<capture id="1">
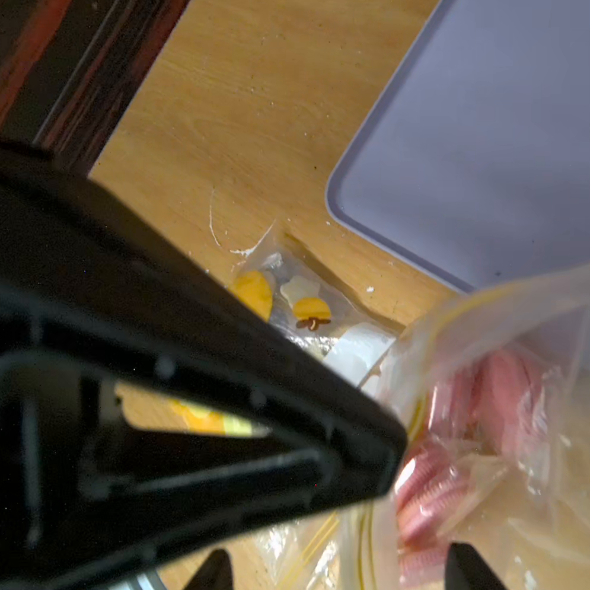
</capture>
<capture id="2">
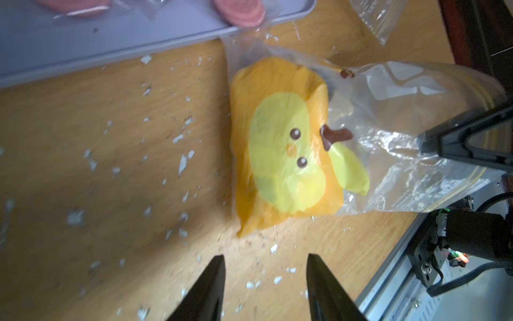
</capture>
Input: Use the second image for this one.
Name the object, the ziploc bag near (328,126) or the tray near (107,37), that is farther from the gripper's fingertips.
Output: tray
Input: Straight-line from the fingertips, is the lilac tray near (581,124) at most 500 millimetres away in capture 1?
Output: yes
